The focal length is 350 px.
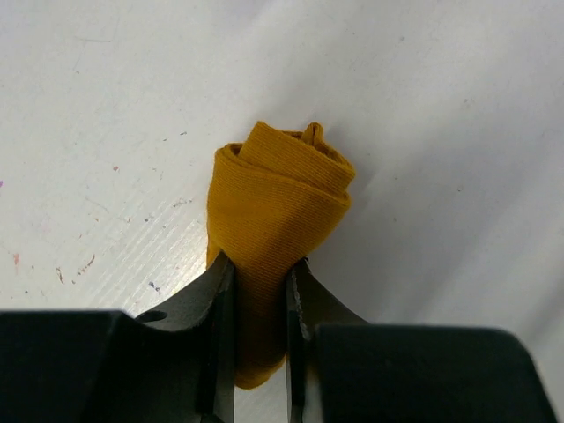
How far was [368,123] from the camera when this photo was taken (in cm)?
16.0

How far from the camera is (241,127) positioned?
0.167 m

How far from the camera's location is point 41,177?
0.181 m

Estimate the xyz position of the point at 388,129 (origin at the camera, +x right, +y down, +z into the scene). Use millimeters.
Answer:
(49, -39, 158)

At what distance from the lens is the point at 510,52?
15.3 cm

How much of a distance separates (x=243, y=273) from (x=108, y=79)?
0.439ft

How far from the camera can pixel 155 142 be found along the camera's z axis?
17.3 cm

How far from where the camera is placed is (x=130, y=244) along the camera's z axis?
17.3 centimetres

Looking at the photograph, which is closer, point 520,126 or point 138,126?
point 520,126

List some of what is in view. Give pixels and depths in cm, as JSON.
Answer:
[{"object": "white bench", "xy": [441, 123], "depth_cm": 15.5}, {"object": "mustard sock", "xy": [278, 211], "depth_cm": 11.7}]

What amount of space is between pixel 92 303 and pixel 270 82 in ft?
0.469

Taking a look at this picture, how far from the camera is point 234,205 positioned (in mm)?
123

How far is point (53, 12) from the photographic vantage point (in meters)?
0.183

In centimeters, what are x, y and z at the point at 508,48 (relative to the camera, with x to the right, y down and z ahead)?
(10.2, -7.4, 15.3)

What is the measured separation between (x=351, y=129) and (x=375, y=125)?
11 millimetres

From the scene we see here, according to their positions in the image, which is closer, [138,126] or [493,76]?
[493,76]

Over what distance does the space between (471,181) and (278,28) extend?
0.116m
